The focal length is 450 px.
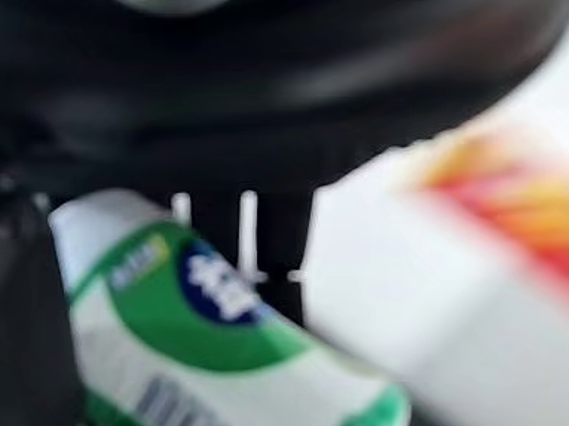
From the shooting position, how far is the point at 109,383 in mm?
77

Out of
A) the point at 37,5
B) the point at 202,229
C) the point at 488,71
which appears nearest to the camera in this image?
the point at 37,5

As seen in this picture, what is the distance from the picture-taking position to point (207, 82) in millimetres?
53

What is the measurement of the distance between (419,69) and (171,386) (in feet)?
0.209

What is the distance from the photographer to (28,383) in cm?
5.7

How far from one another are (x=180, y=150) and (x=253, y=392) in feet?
0.151

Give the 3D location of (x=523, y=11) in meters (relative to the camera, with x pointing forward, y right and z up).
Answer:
(0.061, 0.027, 0.023)

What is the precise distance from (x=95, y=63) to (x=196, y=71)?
0.036 ft

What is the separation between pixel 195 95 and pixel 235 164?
0.050 ft

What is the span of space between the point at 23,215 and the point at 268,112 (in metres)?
0.035

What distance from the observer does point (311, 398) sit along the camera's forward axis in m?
0.080

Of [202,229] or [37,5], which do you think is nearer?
[37,5]

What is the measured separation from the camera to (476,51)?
6.2 centimetres

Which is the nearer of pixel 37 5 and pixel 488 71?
pixel 37 5

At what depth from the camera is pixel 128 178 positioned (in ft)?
0.215

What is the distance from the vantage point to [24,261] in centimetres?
5.6

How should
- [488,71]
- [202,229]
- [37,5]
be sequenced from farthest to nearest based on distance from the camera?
[202,229], [488,71], [37,5]

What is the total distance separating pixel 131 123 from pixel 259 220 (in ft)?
0.346

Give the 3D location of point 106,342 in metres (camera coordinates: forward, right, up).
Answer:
(0.079, -0.034, -0.024)

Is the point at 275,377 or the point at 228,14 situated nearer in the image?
the point at 228,14

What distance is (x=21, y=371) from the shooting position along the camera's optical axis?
5.5 cm

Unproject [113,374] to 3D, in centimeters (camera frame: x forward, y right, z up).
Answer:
(7.8, -3.2, -3.0)

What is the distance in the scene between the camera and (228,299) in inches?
3.50
